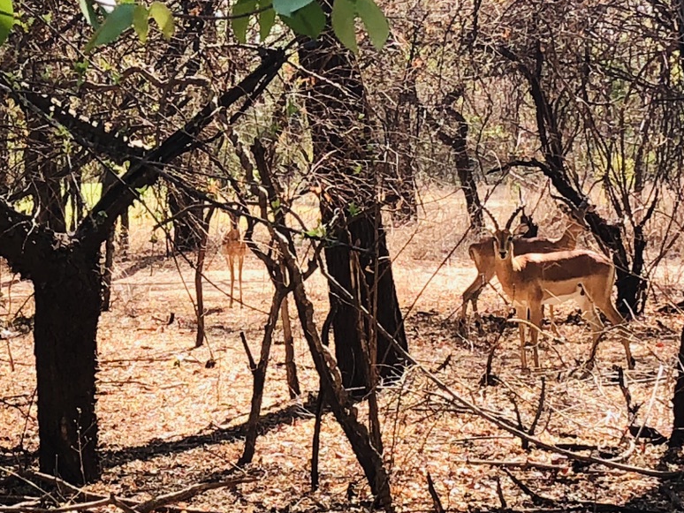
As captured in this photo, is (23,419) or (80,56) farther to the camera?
(23,419)

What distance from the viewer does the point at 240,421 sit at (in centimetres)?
1005

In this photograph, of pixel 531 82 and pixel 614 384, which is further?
pixel 614 384

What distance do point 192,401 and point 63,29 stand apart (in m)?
5.56

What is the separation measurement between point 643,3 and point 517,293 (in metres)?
4.53

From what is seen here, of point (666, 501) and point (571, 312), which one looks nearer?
point (666, 501)

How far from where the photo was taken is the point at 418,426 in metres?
9.30

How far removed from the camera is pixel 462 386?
34.5 feet

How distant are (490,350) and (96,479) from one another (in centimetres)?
302

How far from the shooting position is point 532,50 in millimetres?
7593

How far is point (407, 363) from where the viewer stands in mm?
8725

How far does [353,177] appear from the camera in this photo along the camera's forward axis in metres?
7.30

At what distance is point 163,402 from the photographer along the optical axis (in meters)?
10.6

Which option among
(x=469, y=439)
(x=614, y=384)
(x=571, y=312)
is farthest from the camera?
(x=571, y=312)

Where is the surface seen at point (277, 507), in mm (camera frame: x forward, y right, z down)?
(7897, -376, 1426)

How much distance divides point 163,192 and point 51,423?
5.75 ft

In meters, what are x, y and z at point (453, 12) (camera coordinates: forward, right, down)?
(7.80, 0.63, -1.39)

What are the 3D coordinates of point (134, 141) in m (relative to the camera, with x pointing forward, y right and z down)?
(5.36, -0.83, -0.46)

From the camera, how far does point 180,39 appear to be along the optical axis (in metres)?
6.49

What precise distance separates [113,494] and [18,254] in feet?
4.90

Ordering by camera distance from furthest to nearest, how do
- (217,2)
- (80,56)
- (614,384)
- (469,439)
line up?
1. (614,384)
2. (469,439)
3. (217,2)
4. (80,56)

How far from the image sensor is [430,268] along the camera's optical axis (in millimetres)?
16675

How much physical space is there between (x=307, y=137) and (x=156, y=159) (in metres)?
3.02
